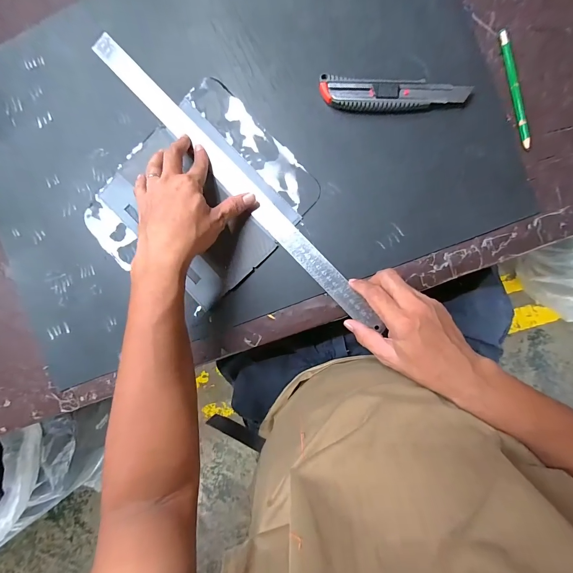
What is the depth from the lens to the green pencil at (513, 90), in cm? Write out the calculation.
Edges: (501, 29), (528, 150)
Actual span parallel to the image plane: about 14.2 cm
Span in the image = sqrt((528 - 501)^2 + (150 - 29)^2) = 124 px
Focal length: about 290 px
Distance = focal length * actual span / span in the image = 290 * 14.2 / 124 = 33.2 cm
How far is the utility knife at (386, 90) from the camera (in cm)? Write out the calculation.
Edges: (319, 91), (467, 99)
Actual span parallel to the image plane: about 17.5 cm
Span in the image = sqrt((467 - 319)^2 + (99 - 91)^2) = 148 px
Distance = focal length * actual span / span in the image = 290 * 17.5 / 148 = 34.3 cm
